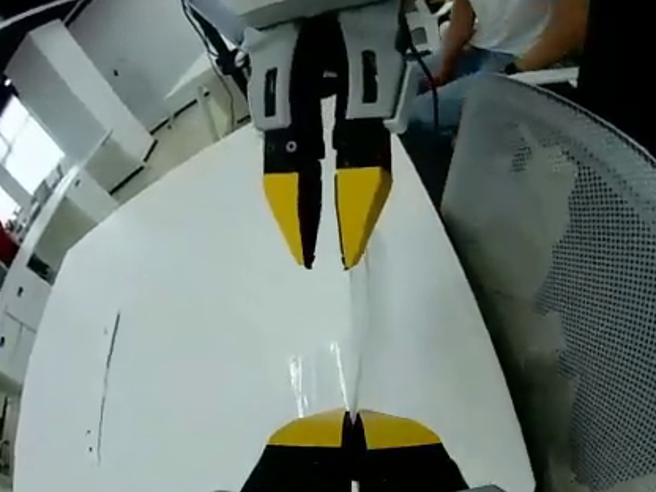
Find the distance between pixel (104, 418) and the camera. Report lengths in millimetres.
406

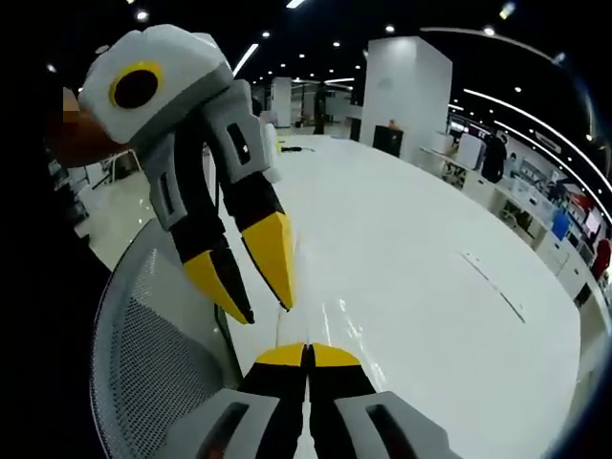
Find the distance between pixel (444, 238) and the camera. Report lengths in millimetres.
498

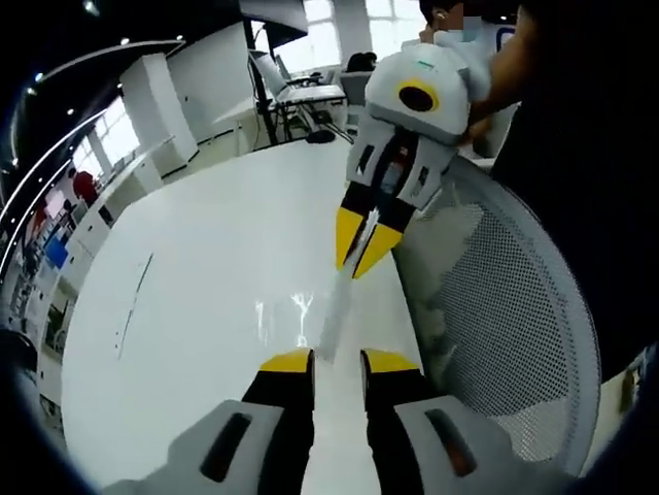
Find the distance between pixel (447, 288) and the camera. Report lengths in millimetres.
261

